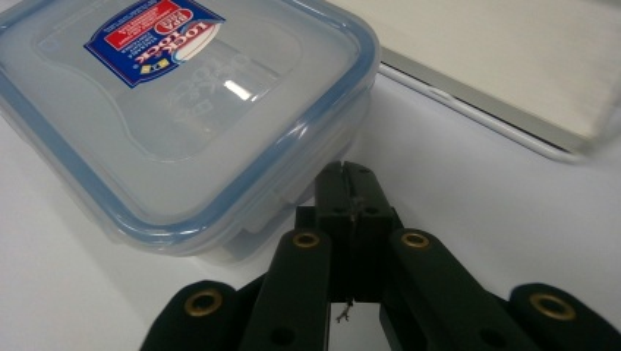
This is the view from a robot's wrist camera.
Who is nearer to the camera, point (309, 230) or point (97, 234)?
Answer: point (309, 230)
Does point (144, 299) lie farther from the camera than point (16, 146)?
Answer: no
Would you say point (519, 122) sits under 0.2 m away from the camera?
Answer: yes
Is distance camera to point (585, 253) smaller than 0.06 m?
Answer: no
